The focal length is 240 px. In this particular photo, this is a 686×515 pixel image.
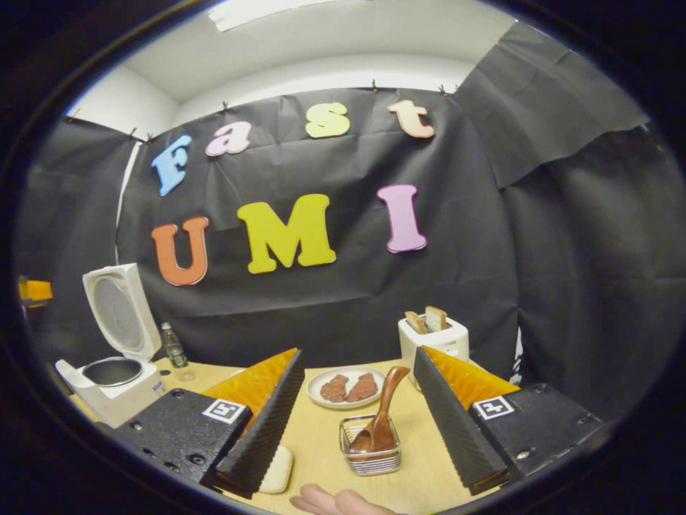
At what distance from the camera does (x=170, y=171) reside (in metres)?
0.803

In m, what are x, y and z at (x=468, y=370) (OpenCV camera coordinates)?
(0.069, 0.071, 0.099)

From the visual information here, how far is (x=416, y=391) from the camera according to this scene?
42.7cm

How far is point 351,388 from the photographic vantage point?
49.3cm

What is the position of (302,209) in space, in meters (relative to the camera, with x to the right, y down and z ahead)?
(-0.158, -0.210, 0.871)

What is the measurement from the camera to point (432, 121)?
2.941ft

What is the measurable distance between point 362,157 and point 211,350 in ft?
3.684

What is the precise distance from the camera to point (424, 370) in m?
0.118

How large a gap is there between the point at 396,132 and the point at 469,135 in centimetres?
39.0

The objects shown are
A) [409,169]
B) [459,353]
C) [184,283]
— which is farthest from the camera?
[409,169]

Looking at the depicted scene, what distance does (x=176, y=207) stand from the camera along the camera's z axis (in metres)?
0.759

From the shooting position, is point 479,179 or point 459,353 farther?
point 479,179

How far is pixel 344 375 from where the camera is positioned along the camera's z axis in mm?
559

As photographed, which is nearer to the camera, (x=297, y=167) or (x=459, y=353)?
(x=459, y=353)

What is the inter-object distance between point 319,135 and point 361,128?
0.639ft

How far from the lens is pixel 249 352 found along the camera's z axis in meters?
0.832

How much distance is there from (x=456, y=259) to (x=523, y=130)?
711 millimetres

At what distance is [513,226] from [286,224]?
95.0 cm

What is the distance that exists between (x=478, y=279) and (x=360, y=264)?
0.492 m

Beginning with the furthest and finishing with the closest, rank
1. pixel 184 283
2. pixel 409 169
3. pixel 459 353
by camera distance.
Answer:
pixel 409 169 → pixel 184 283 → pixel 459 353

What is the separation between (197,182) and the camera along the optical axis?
79.2cm

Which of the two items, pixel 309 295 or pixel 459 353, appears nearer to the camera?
pixel 459 353

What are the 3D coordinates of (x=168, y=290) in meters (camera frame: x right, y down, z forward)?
(-0.719, 0.146, 0.735)
